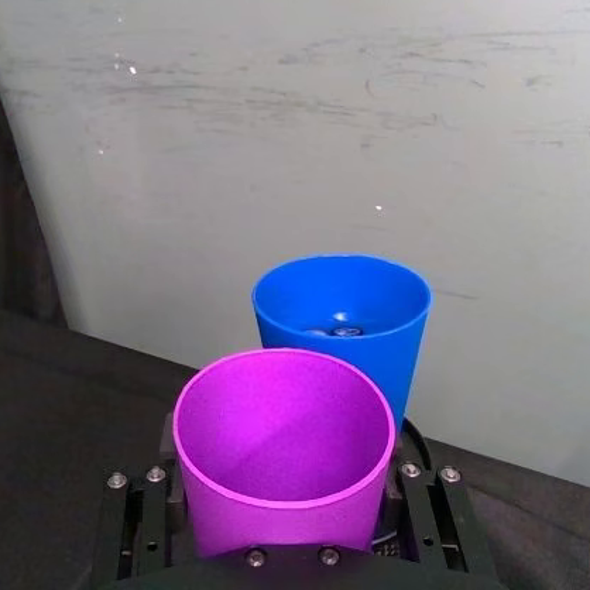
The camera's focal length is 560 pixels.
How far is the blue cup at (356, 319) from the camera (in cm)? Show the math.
True span ≈ 6.3 cm
Edges: (275, 270), (417, 356)
Span in pixels = √((417 − 275)² + (356 − 270)²) = 166 px
Distance from the camera = focal length × true span ÷ span in pixels = 560 × 6.3 ÷ 166 = 21.3 cm
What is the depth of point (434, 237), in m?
0.580
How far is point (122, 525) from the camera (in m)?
0.128
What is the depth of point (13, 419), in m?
0.411
